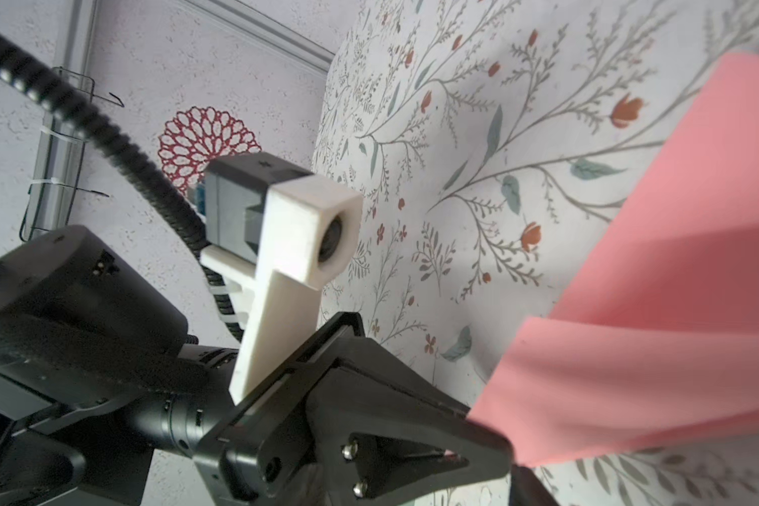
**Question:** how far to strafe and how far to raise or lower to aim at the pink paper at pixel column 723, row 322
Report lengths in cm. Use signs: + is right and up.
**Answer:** 8.0, 4.2

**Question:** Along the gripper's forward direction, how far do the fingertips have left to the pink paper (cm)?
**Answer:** 1.2

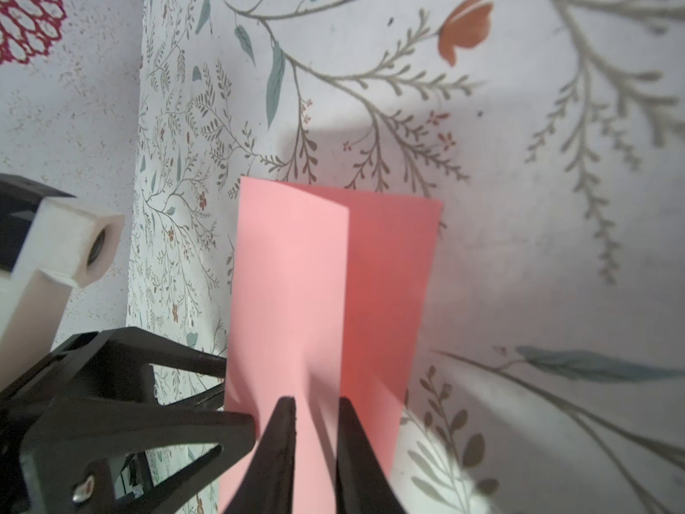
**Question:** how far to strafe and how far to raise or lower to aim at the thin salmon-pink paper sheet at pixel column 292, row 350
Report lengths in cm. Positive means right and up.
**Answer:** -0.6, 1.4

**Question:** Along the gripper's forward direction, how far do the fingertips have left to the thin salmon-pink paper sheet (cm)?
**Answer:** 1.2

